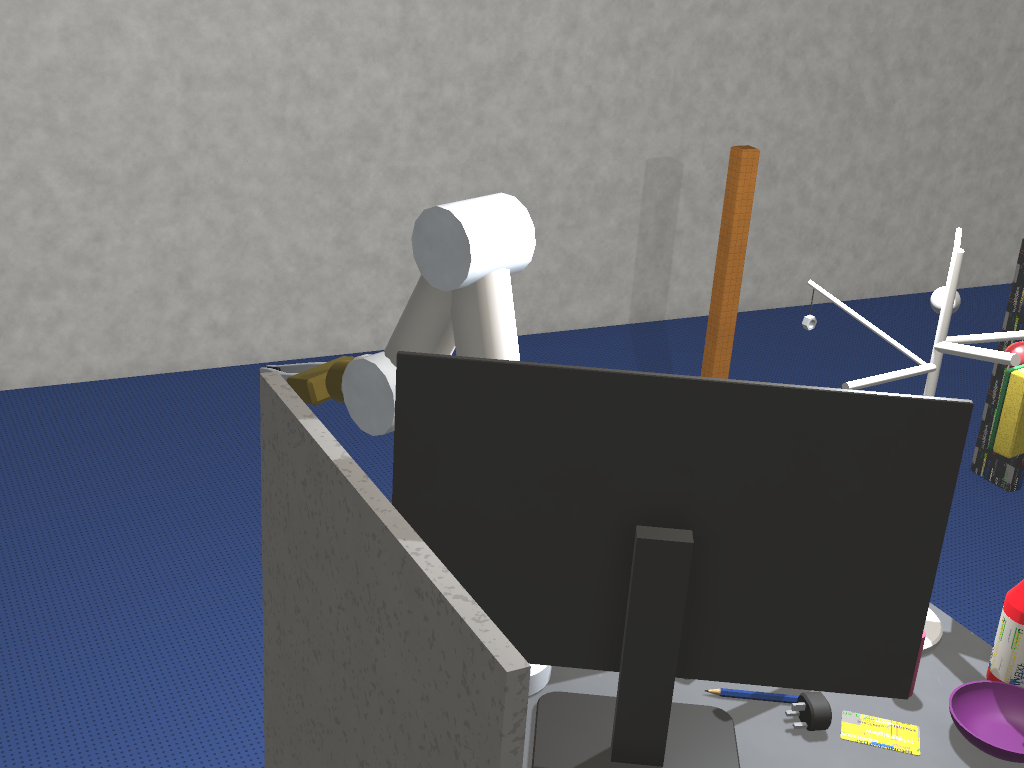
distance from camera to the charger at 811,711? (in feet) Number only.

4.7

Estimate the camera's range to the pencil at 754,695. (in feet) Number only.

4.9

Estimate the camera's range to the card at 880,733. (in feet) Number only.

4.8

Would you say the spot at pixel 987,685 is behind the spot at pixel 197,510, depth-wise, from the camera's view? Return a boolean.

false

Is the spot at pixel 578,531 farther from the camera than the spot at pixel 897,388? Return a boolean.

false

